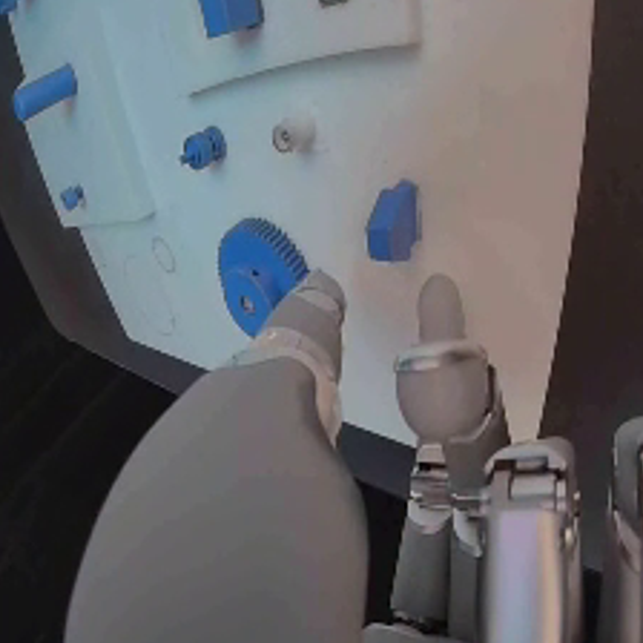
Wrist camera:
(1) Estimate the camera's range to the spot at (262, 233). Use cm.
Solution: 19.2 cm
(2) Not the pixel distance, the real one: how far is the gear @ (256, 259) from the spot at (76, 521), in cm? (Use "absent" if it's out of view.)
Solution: 77.7 cm
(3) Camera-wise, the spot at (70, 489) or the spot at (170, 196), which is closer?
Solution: The spot at (170, 196)
